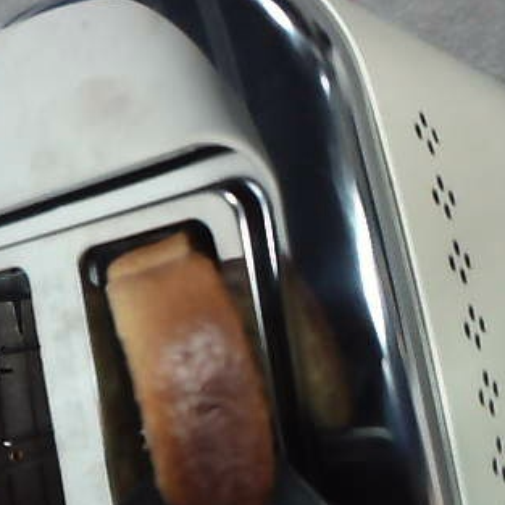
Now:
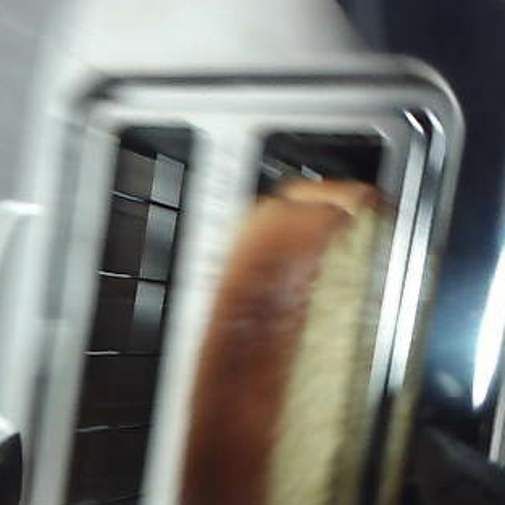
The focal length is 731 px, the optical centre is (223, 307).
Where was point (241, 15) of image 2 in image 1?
[25, 136]
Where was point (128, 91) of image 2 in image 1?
out of view
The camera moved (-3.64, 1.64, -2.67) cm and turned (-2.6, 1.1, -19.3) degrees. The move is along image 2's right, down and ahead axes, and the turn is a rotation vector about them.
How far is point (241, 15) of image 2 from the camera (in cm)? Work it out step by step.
Same point in image 1: (25, 136)
Lens distortion: small
Without the rotation = (25, 136) rotated by (2.6, -1.1, 19.3) degrees = (82, 41)
Parallax in x = 82 − 241 = -159 px
Pixels from centre = 82 − 223 = -141 px
Depth = (focal length × move right − pixels from centre × move ahead) / parallax = (731 × (-3.64) − (-141) × (-2.67)) / (-159) = (-2660.84 − 376.47) / (-159) = -3037.31 / (-159) = 19.1 cm
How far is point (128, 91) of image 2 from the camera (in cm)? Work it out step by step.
Same point in image 1: out of view, so can't triangulate
Estimated depth ≈ 21.6 cm
